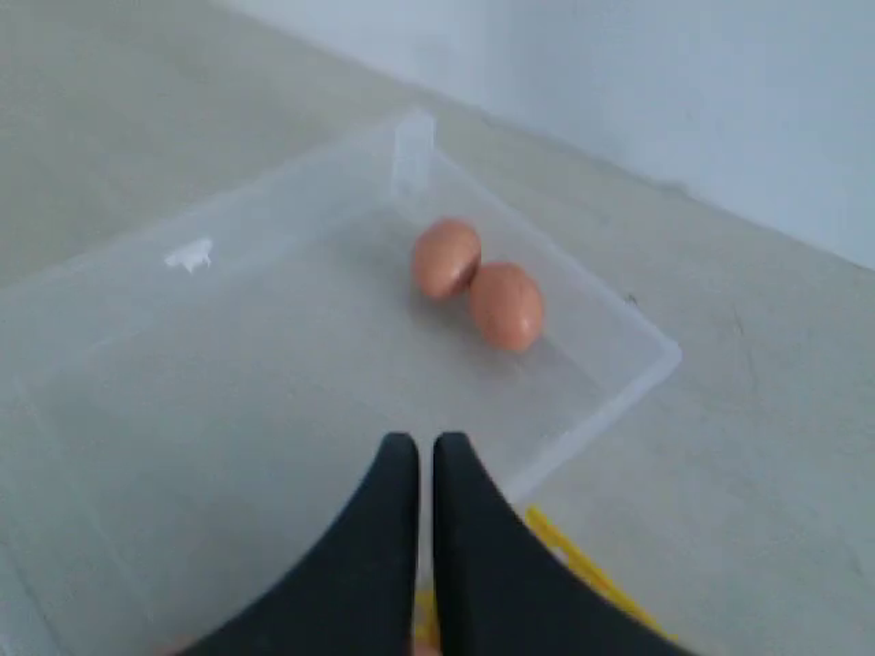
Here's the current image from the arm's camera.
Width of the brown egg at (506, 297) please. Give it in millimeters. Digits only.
40
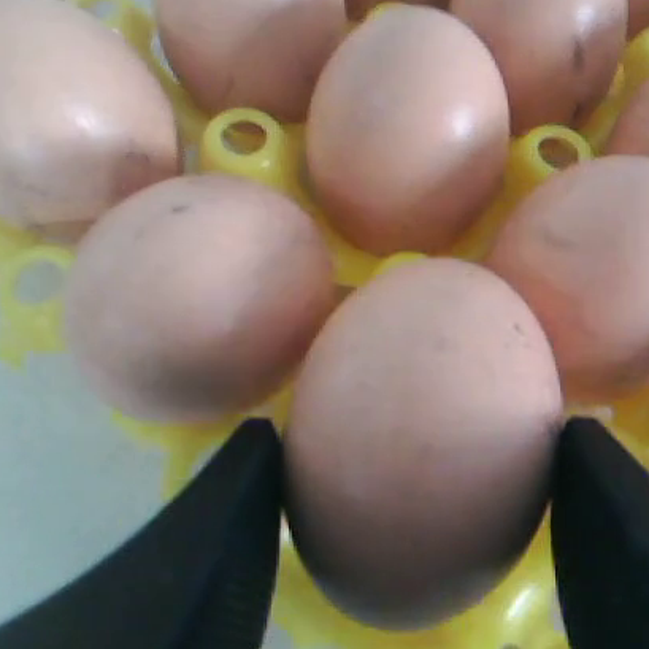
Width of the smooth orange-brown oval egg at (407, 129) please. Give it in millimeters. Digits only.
41
